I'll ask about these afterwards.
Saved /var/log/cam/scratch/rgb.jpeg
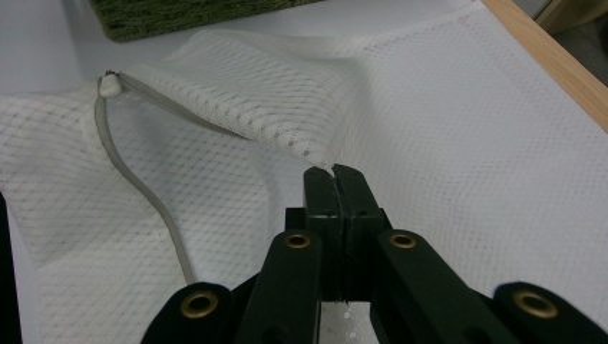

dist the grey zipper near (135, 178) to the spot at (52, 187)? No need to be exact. 45 mm
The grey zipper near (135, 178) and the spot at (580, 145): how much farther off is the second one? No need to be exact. 83 mm
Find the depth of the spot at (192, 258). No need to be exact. 207 mm
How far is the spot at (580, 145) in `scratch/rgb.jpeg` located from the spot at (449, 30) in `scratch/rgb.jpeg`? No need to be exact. 175 mm
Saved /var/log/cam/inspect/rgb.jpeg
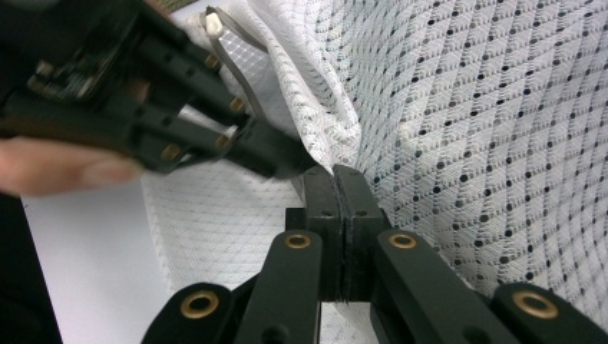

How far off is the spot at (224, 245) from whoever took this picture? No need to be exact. 182 mm
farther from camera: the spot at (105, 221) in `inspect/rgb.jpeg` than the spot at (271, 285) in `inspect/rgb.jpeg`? yes
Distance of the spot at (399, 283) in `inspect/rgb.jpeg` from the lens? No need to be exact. 58 mm
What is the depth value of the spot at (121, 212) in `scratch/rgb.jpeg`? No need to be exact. 206 mm
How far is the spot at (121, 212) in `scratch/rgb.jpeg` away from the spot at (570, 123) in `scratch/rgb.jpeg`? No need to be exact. 404 mm
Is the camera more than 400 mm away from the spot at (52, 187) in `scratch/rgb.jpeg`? no
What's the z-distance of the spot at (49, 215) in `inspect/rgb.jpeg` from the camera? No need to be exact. 198 mm
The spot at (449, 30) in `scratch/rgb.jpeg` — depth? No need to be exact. 349 mm
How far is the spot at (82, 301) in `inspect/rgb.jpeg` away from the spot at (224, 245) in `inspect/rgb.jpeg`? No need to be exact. 83 mm
